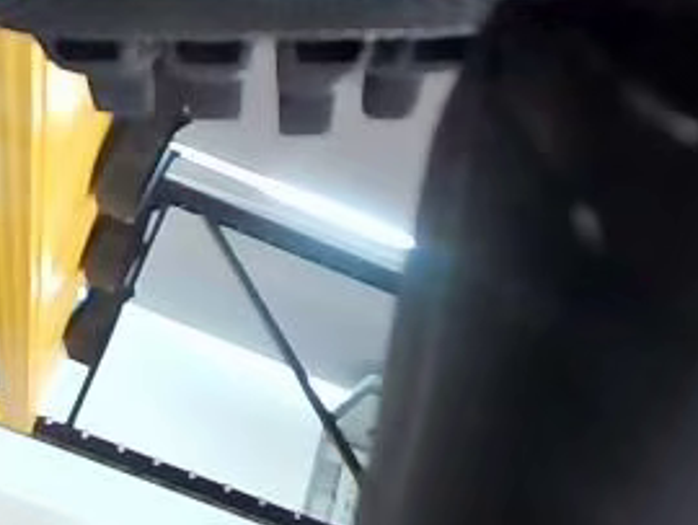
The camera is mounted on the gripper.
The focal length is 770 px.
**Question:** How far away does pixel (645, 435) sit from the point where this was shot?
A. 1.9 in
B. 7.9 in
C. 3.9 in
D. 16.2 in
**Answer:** A

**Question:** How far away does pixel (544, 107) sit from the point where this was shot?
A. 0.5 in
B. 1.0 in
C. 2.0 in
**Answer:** C

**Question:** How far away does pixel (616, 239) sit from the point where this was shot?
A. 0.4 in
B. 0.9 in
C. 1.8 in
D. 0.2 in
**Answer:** C

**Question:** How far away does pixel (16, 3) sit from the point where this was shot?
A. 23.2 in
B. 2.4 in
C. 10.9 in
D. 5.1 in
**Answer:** B

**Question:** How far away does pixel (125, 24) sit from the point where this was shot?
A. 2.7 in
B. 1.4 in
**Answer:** A

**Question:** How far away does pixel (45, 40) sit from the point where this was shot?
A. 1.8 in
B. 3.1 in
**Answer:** B

